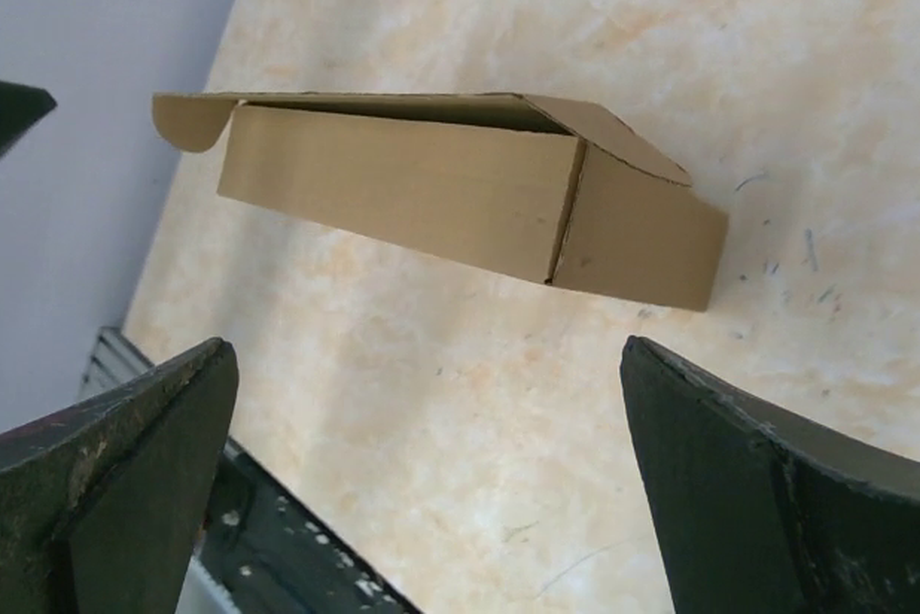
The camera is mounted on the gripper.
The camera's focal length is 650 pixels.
Operator: Compute the depth of the box at <508, 182> in camera coordinates. Give it in centimetres.
Robot: Somewhere near 27 centimetres.
Operator: how far is the box at <508, 182> off the gripper centerline, left or right (centimetres)?
Robot: Probably 3 centimetres to the right.
